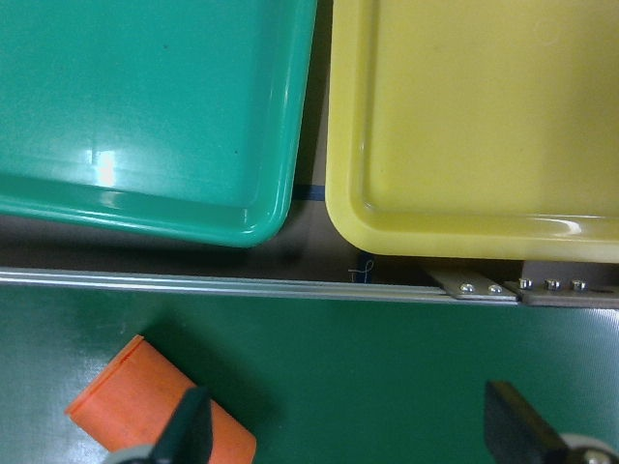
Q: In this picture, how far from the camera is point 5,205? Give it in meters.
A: 0.259 m
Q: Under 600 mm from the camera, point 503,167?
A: yes
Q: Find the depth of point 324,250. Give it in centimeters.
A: 29.3 cm
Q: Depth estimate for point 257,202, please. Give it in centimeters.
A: 27.9 cm
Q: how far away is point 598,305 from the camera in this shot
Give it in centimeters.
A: 22.8 cm
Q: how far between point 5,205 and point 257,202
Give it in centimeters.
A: 14.5 cm
